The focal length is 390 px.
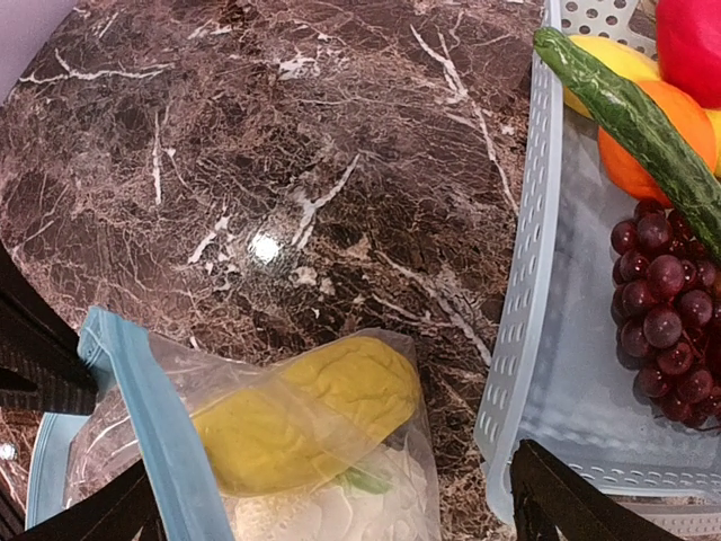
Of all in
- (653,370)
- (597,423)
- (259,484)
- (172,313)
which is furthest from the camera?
(172,313)

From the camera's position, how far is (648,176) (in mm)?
162

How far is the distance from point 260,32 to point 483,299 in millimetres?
267

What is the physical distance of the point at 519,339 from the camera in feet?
0.496

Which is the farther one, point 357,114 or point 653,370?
point 357,114

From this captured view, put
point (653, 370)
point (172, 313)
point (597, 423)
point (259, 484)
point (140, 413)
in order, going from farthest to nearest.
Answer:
1. point (172, 313)
2. point (597, 423)
3. point (653, 370)
4. point (259, 484)
5. point (140, 413)

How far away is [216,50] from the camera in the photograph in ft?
0.897

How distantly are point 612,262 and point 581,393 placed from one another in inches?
3.22

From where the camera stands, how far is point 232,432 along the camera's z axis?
106 millimetres

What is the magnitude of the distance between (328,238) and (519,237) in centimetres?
11.1

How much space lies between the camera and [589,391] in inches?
7.37

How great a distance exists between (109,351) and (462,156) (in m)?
0.217

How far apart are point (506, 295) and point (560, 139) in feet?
0.325

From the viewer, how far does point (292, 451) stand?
0.354 feet

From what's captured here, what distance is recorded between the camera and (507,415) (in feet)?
0.392

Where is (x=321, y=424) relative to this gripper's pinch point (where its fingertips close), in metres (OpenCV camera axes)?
(-0.010, -0.001, 0.028)

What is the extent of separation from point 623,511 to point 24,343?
0.129 meters

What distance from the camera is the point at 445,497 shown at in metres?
0.190

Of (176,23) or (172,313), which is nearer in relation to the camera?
(172,313)

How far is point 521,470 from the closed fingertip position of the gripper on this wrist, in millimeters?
46

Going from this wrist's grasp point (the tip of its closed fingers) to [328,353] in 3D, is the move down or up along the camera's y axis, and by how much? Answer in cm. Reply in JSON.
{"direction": "up", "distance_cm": 1.8}

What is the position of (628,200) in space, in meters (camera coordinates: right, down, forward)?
(0.181, -0.046, 0.204)

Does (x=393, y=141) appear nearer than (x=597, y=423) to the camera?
No

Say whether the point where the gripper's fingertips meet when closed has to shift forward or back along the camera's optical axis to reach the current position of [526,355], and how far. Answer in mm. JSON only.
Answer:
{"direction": "forward", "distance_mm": 29}

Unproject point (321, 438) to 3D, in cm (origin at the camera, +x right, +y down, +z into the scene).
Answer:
(-0.9, 5.4, 11.7)

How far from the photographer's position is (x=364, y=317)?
21.6 centimetres

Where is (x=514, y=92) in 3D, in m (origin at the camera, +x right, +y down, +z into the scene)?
(0.114, -0.123, 0.232)
